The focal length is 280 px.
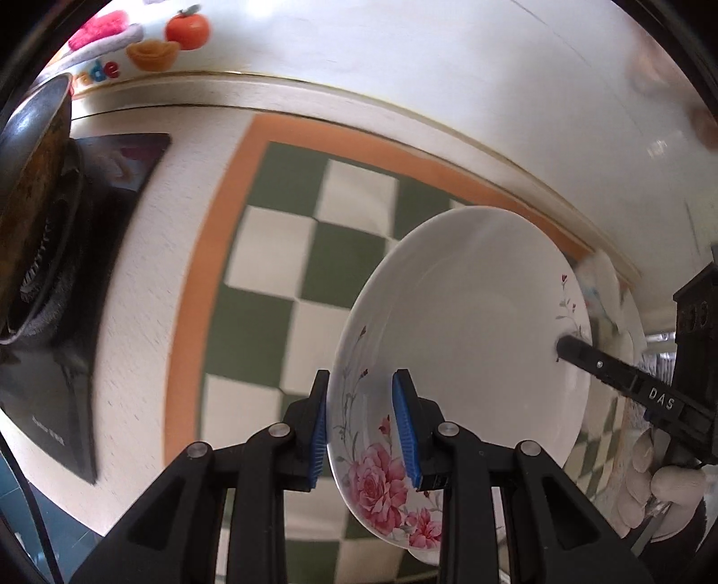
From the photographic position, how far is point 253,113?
0.273 meters

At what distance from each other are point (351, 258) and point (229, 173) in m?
0.168

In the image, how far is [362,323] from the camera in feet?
0.360

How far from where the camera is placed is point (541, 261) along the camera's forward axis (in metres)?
0.140

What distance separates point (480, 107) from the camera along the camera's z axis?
24.5 centimetres

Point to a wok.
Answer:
[41, 216]

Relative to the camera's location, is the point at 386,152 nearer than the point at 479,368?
No

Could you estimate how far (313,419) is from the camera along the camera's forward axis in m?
0.086

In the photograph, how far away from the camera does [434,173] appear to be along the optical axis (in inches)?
13.05

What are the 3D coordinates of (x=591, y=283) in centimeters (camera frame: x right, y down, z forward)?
(35.5, -2.8, 31.5)

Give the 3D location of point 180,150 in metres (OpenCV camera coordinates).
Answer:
(-0.217, -0.182, 0.240)

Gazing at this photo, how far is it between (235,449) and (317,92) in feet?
1.156

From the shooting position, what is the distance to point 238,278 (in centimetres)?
23.8

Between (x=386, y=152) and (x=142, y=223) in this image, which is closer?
(x=142, y=223)

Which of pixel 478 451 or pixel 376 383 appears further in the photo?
pixel 376 383

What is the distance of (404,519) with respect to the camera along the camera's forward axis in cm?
10.9

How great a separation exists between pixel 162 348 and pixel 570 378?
0.344m

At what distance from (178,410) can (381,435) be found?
195 mm
